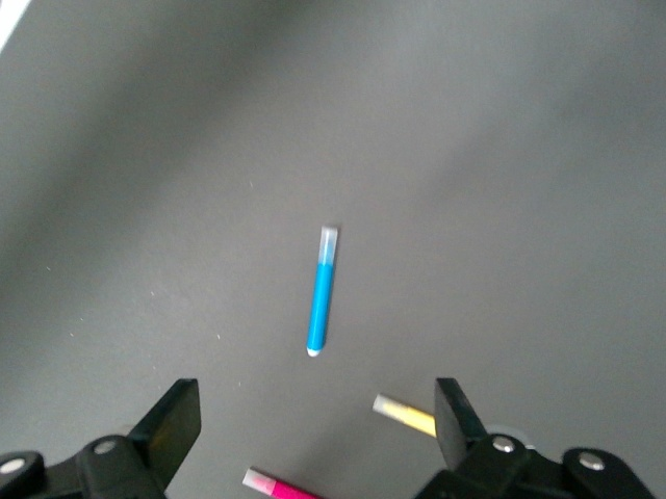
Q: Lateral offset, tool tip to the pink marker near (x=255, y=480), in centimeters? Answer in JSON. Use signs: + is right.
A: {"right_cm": -7.9}
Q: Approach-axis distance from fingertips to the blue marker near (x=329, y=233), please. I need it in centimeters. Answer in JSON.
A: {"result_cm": 24.3}
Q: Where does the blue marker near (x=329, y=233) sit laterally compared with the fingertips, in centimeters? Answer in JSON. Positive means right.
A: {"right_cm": 0.7}
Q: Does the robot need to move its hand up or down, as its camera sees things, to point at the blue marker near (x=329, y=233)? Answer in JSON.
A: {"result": "up"}
